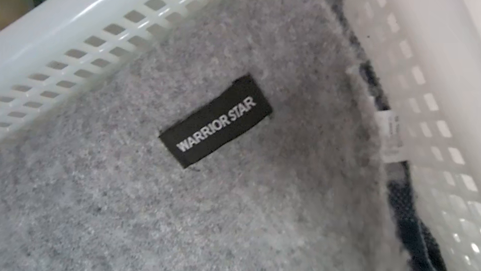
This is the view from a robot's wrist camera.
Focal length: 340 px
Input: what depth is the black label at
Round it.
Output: Approximately 0.14 m
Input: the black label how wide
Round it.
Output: Approximately 0.02 m
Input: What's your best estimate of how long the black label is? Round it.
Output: Approximately 0.05 m
